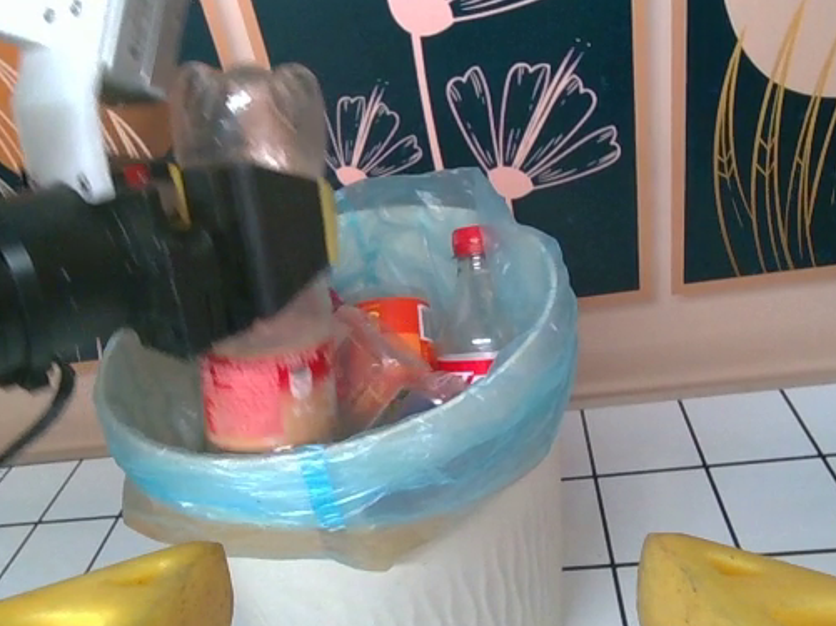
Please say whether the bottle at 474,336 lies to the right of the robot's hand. yes
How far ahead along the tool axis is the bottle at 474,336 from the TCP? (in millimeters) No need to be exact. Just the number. 308
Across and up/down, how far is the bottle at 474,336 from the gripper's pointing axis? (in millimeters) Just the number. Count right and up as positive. (34, -119)
